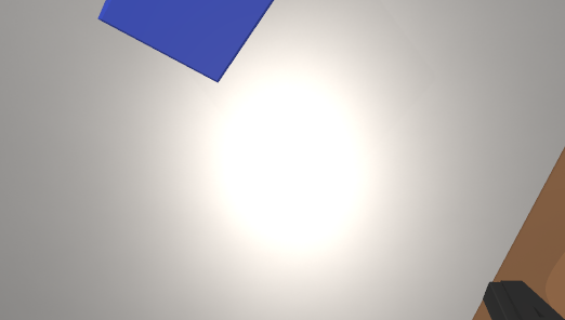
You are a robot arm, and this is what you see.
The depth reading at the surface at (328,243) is 27 centimetres.
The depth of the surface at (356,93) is 23 centimetres.
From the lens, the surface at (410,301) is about 30 centimetres away.
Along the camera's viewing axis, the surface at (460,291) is 30 centimetres out.
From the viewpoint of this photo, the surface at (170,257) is 27 centimetres away.
